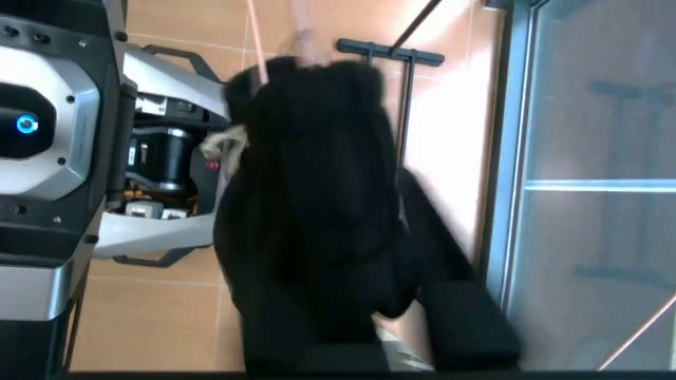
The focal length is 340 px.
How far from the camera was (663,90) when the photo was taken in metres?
0.80

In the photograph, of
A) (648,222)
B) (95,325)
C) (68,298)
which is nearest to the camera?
(68,298)

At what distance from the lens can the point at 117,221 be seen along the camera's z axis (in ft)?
2.97

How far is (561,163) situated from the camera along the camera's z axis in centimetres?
111.4

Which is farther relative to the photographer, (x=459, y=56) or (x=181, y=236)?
(x=459, y=56)

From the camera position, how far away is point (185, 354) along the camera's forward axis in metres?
1.11

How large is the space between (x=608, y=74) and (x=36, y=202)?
1.30 meters

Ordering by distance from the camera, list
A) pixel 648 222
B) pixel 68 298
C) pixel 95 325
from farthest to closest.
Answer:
pixel 95 325 > pixel 648 222 > pixel 68 298

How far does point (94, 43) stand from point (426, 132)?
1.04 meters

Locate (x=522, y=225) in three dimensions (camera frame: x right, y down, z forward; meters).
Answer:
(0.659, 0.132, 1.167)

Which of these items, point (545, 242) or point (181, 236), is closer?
point (181, 236)

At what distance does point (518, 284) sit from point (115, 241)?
1266 millimetres

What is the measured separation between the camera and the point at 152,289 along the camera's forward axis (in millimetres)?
1113

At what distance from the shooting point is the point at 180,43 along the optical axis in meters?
1.13

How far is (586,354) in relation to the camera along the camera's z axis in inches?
36.84

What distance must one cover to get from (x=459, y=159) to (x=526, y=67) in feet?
1.38

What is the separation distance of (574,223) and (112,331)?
1519 mm

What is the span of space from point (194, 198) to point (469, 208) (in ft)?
3.05

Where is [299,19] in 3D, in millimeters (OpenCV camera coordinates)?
(-118, -588, 1179)

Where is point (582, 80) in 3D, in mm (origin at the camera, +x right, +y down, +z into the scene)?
(790, -338, 1054)

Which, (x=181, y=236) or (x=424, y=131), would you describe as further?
(x=424, y=131)

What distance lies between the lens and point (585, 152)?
101.6 centimetres

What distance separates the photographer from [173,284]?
3.670ft
